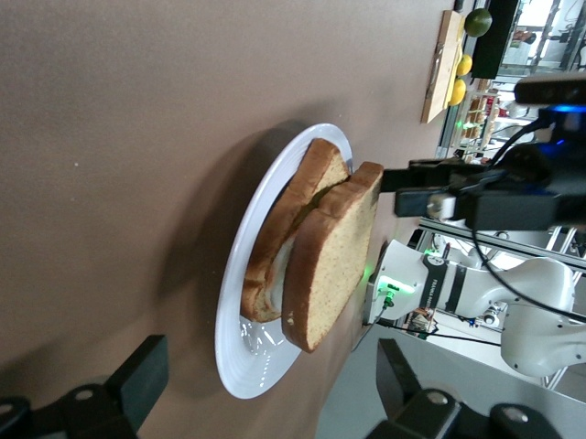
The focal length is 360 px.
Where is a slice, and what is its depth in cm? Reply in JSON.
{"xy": [326, 264], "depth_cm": 23.4}
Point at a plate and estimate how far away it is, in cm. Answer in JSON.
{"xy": [255, 354], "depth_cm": 27.3}
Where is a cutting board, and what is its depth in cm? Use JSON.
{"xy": [449, 48], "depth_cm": 83.8}
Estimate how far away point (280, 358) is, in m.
0.31
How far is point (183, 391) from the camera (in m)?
0.24
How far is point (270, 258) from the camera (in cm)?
23.9
